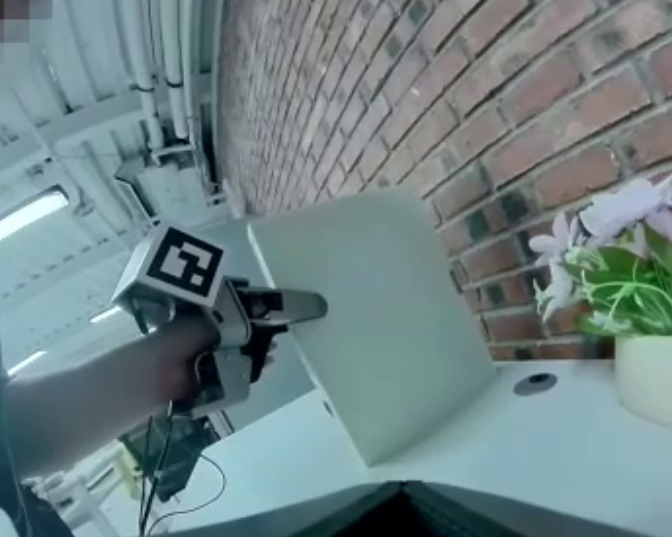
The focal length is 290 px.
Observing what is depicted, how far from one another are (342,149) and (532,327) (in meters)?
0.600

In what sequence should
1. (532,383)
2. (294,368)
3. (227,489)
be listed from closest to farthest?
(532,383), (227,489), (294,368)

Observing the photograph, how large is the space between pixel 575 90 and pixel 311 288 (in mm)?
382

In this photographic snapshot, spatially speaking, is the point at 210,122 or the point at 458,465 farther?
the point at 210,122

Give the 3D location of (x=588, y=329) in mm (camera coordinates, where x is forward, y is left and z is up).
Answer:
(187, -209, -42)

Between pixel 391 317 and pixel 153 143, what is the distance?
242.4 cm

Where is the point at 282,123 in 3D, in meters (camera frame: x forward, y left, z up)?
(1.048, 0.197, 0.507)

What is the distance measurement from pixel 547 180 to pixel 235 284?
1.243ft

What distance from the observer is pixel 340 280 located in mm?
360

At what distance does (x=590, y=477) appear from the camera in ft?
0.417

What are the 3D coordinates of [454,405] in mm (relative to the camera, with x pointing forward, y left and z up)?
(345, -156, -182)

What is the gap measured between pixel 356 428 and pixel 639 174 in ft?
1.409

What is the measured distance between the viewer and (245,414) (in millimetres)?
1101

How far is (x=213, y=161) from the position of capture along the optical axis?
2709 mm

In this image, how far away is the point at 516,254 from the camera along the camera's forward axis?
15.33 inches

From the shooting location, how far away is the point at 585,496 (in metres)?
0.116

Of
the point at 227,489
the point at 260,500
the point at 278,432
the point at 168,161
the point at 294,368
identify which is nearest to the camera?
the point at 260,500

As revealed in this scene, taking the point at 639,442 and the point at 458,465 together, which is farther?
the point at 458,465

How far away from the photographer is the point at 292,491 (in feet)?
1.102

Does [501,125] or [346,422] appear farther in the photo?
[501,125]

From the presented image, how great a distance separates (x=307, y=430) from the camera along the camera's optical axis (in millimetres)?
558

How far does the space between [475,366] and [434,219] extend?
0.282 metres

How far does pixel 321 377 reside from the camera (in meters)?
0.322
